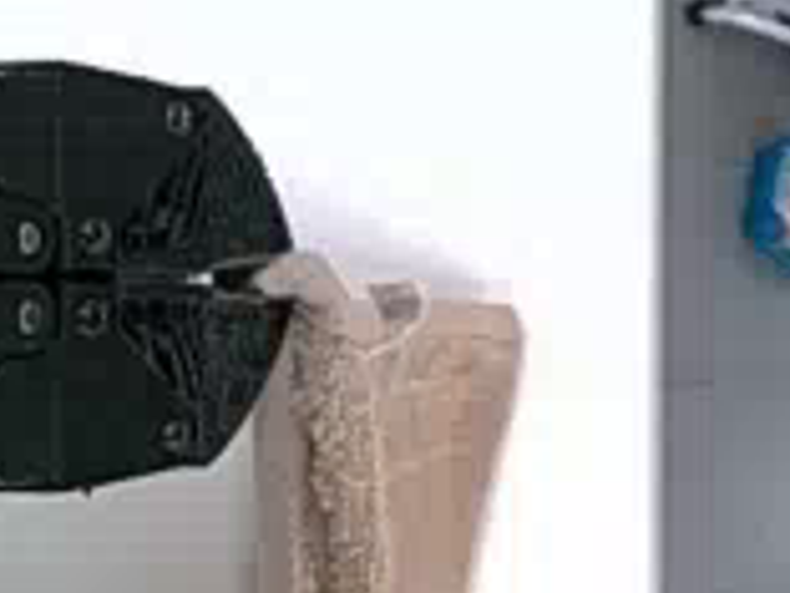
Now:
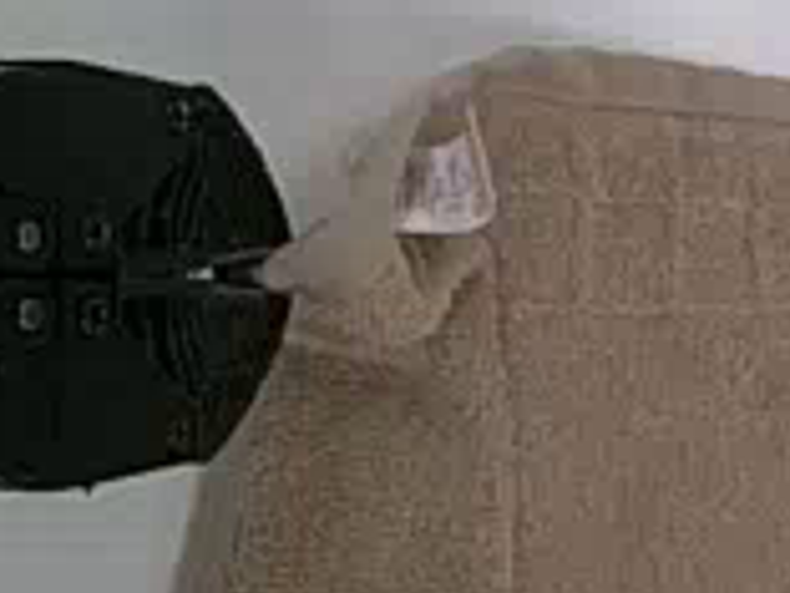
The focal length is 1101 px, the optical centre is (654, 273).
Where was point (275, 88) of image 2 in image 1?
out of view
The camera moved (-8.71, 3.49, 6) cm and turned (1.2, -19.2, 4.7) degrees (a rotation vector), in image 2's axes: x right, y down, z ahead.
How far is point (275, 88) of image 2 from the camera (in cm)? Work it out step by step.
Match in image 1: out of view, so can't triangulate
Depth by eye ≈ 25.7 cm
